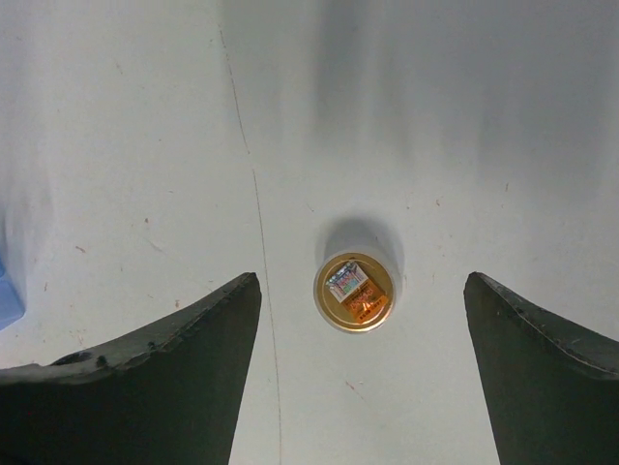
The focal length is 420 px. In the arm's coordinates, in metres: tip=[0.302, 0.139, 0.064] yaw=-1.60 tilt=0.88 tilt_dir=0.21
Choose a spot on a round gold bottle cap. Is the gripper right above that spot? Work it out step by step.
Round gold bottle cap: at (355, 292)
Where the gripper would land: (387, 268)
Gap right in the picture: about -0.014 m
Gap up in the picture: about -0.010 m
Picture right, in the arm's axes = (cos(yaw), sin(yaw)) = (cos(-1.60), sin(-1.60)) = (-0.029, -1.000)
Picture up, in the arm's axes = (-sin(yaw), cos(yaw)) = (1.000, -0.029)
Move = gap right * picture right + gap up * picture up = -0.014 * (-0.029, -1.000) + (-0.010) * (1.000, -0.029) = (-0.010, 0.014) m
Target = tip + move = (0.302, 0.139) + (-0.010, 0.014) = (0.292, 0.153) m
Distance to move = sqrt((-0.010)^2 + 0.014^2) = 0.017 m
Lined up (within 0.02 m)? 0.017 < 0.02, so yes
